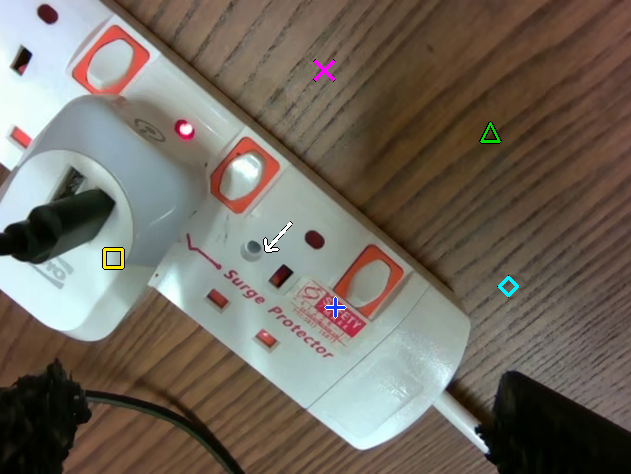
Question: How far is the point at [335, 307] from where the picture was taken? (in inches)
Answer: 5.6in.

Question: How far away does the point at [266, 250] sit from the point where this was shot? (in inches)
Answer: 5.5in.

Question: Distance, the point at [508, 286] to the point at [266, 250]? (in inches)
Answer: 3.6in.

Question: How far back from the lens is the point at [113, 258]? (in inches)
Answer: 4.3in.

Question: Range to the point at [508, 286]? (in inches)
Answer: 6.4in.

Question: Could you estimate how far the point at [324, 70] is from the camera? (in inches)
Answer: 5.8in.

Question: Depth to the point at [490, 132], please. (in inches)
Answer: 5.9in.

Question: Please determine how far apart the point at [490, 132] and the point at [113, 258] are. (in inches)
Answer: 5.0in.

